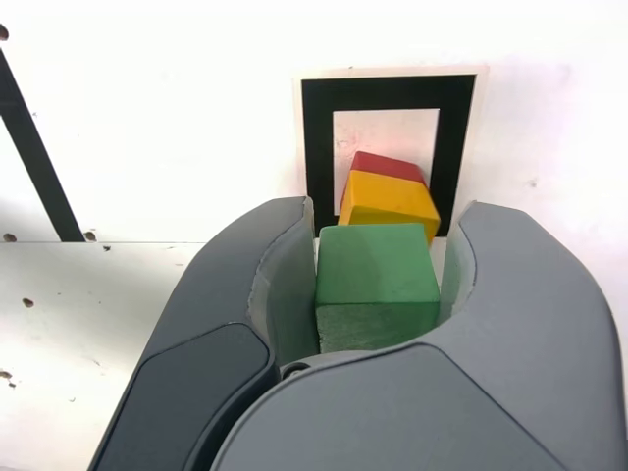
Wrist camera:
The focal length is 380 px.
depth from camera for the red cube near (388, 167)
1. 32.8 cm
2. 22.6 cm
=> 2.
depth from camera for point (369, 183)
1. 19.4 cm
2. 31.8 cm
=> 1.
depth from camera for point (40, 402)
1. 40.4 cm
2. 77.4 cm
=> 1.
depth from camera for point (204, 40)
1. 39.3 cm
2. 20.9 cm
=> 2.
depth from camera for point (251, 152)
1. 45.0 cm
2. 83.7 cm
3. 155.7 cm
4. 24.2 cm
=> 4.
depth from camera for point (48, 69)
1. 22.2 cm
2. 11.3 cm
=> 1.
